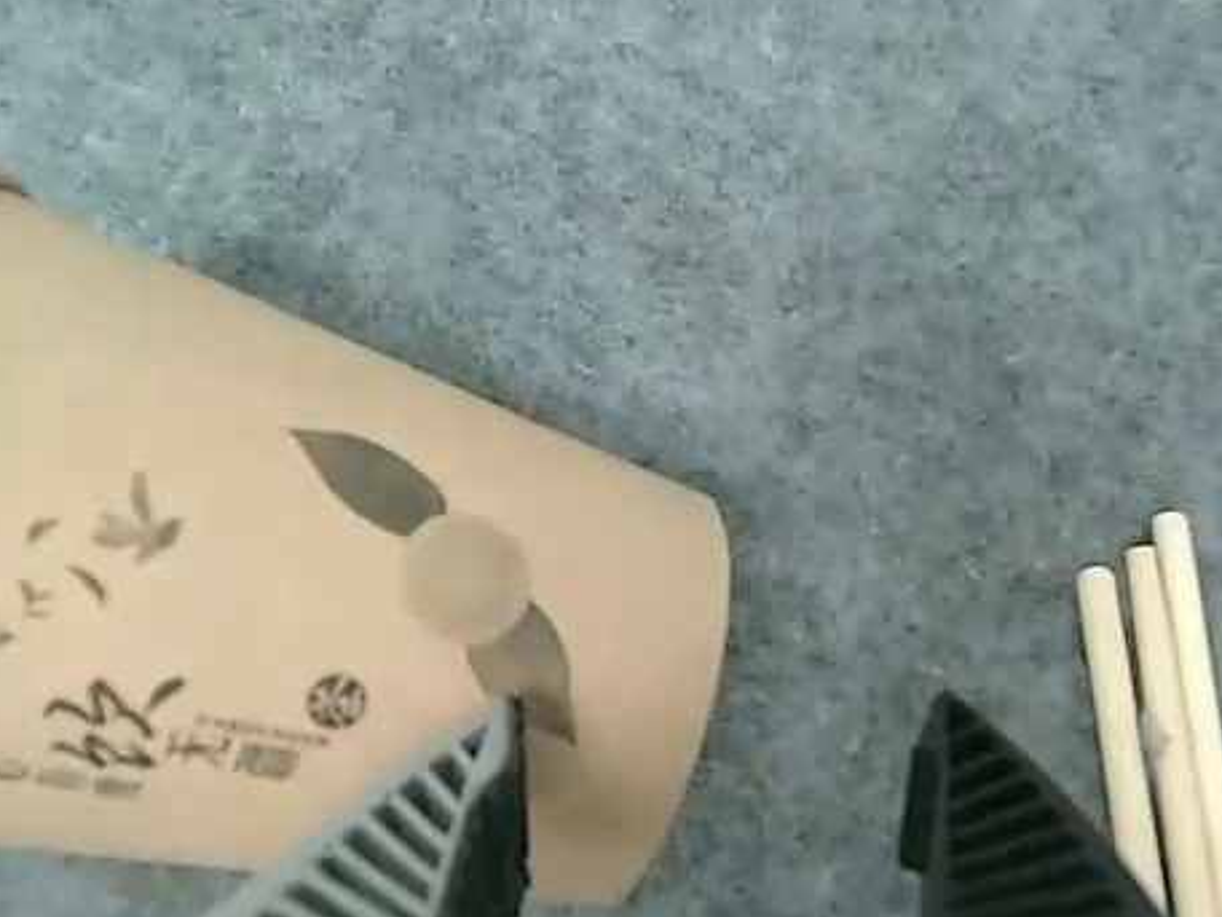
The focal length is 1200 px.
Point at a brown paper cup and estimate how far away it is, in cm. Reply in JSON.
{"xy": [167, 559], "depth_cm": 12.1}
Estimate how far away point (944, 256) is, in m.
0.209
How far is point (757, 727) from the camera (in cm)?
18.8
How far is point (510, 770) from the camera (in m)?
0.117
